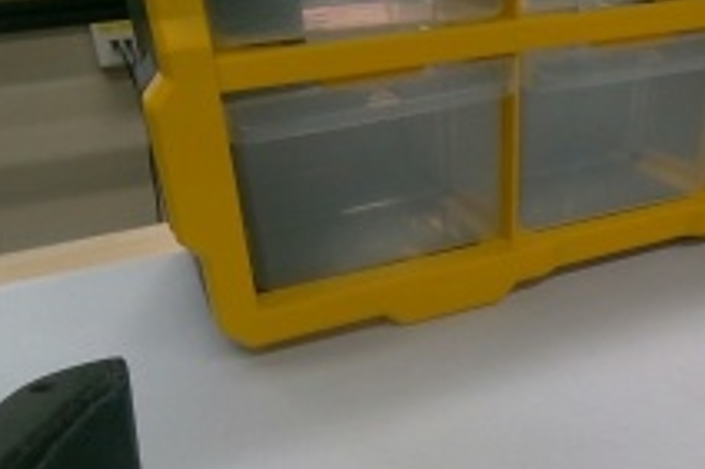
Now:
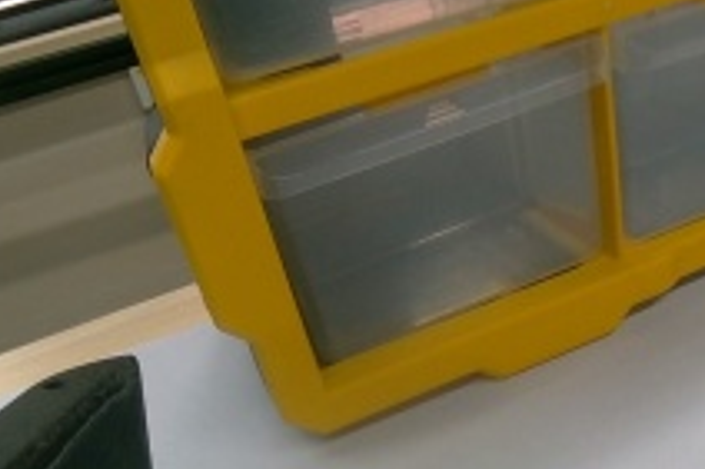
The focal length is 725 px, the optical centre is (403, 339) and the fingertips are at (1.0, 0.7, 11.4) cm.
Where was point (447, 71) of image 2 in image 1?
[391, 66]
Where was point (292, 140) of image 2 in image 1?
[261, 99]
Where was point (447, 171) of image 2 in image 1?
[381, 148]
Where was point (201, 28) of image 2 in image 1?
out of view
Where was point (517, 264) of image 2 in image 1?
[429, 235]
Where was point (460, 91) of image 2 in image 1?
[398, 83]
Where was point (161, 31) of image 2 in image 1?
out of view
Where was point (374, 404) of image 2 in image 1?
[296, 329]
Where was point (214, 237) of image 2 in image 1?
[187, 166]
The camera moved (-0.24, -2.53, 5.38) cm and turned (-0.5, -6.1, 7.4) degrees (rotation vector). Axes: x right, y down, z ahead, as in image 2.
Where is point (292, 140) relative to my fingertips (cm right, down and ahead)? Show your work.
Same point in image 1: (261, 99)
Lens distortion: small
Without the rotation = (261, 99) rotated by (0.5, 6.1, -7.4) degrees = (310, 111)
Disparity in y = 111 - 140 = -29 px
Pixels from centre = 111 - 339 = -228 px
Depth = (focal length * move down - pixels from centre * move ahead) / disparity = (725 * (-2.53) - (-228) * 5.38) / (-29) = (-1834.25 - (-1226.64)) / (-29) = -607.61 / (-29) = 21.0 cm
Right of the camera = (x - centre x) * depth / focal length = (292 - 403) * 21.0 / 725 = -3.2 cm
Down from the camera = (y - centre y) * depth / focal length = (140 - 339) * 21.0 / 725 = -5.8 cm
Offset = (right, down, depth) - fingertips = (-3.2, -5.8, 21.0) - (1.0, 0.7, 11.4) = (-4.2, -6.5, 9.6) cm
Between the fingers? no
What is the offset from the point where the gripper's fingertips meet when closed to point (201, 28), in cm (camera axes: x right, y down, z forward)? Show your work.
Same point in image 1: out of view, so can't triangulate
Depth ≈ 18.3 cm
Right of the camera = (x - centre x) * depth / focal length = (201 - 403) * 18.3 / 725 = -5.1 cm
Down from the camera = (y - centre y) * depth / focal length = (28 - 339) * 18.3 / 725 = -7.9 cm
Offset = (right, down, depth) - fingertips = (-5.1, -7.9, 18.3) - (1.0, 0.7, 11.4) = (-6.1, -8.6, 6.9) cm
Between the fingers? no
